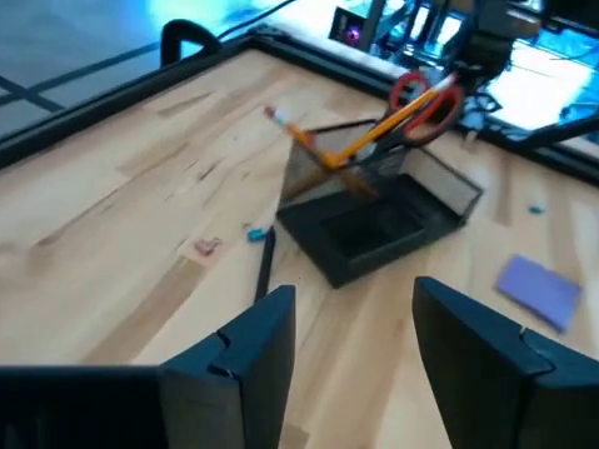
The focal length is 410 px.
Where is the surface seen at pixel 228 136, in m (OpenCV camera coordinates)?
(-0.088, -0.109, 0.510)

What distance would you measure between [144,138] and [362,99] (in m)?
0.37

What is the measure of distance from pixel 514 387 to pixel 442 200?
0.45m

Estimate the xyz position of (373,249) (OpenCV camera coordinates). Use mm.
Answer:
(75, 25, 406)

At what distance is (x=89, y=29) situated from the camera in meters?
2.56

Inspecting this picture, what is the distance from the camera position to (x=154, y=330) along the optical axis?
0.997 feet

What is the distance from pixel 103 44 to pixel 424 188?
2.57m

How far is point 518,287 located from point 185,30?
1.932 feet

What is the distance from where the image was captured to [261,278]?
35.6 centimetres

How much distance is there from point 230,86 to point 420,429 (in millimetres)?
513

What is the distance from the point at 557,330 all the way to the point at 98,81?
91.66 inches

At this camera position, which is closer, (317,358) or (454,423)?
(454,423)

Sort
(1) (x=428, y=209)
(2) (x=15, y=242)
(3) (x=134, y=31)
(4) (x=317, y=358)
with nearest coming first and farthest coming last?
(4) (x=317, y=358) < (2) (x=15, y=242) < (1) (x=428, y=209) < (3) (x=134, y=31)

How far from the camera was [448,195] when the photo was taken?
0.47m

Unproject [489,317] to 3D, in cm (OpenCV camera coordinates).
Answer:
(3.8, 1.8, 7.8)

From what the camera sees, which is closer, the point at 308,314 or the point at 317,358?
the point at 317,358

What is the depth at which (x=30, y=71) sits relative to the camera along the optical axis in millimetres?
2081

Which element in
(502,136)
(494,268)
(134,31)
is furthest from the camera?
(134,31)

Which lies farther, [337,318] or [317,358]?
[337,318]

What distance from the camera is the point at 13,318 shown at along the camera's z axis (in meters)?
0.29

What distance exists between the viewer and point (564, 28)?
1.132 ft

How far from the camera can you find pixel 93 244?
1.149 ft

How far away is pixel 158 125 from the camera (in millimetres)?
497
